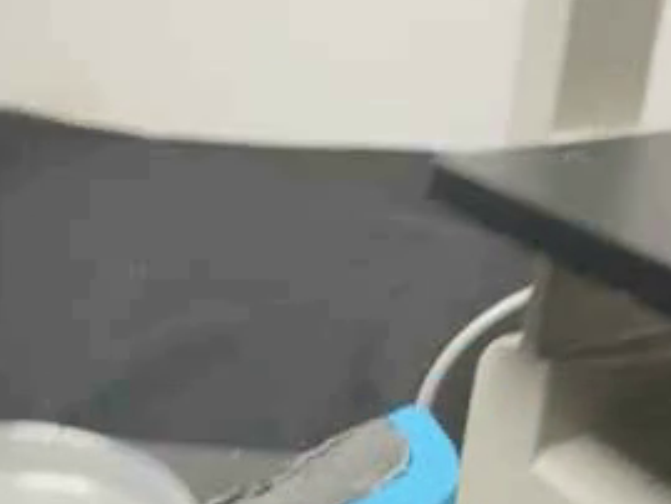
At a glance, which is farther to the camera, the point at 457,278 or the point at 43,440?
the point at 457,278

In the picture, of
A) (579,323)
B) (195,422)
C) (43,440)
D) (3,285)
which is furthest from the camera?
(3,285)

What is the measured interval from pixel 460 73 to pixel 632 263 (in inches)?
32.60

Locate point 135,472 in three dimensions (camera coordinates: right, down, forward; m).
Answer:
(-0.042, 0.047, 0.228)

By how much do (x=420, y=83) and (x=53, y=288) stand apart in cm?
49.3

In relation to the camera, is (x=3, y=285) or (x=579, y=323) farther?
(x=3, y=285)

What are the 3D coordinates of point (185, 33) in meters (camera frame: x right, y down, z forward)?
(-0.143, -0.208, 1.043)

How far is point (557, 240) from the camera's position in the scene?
0.844 feet

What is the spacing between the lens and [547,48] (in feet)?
1.166

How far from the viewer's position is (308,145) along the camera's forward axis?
41.44 inches

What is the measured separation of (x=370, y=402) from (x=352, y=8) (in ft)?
1.876

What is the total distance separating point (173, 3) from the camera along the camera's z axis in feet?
3.387

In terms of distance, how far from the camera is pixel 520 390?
1.082 ft

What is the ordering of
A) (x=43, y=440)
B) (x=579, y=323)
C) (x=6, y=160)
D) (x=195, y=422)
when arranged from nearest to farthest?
1. (x=43, y=440)
2. (x=579, y=323)
3. (x=195, y=422)
4. (x=6, y=160)

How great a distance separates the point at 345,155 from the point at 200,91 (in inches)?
6.25

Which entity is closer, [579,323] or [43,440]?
[43,440]

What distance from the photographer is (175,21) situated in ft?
3.406

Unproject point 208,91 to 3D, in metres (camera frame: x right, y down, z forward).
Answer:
(-0.125, -0.157, 1.062)

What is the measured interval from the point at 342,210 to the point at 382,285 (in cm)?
18.4

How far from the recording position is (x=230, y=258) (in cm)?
74.6

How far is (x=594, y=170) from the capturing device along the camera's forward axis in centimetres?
29.2

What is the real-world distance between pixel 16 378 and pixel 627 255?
0.399m

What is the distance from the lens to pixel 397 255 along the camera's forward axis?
2.414ft
